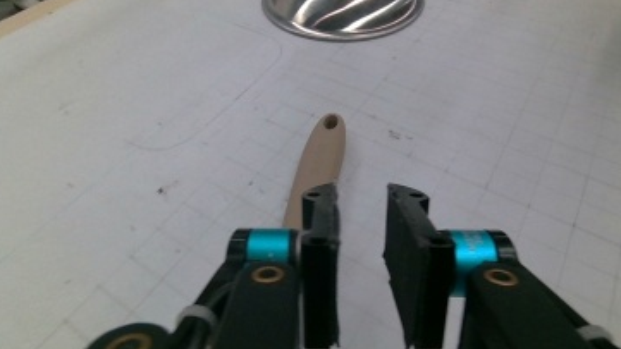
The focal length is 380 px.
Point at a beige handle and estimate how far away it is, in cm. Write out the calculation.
Pixel: (324, 152)
Opposite edges: (297, 166), (335, 178)
Span in pixels = sqrt((335 - 297)**2 + (178 - 166)**2) = 40 px
True span ~ 2.3 cm
Distance = focal length * true span / span in pixels = 380 * 2.3 / 40 = 21.8 cm
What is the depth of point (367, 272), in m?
0.187
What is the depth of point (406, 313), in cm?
8.4
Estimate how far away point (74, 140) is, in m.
0.246
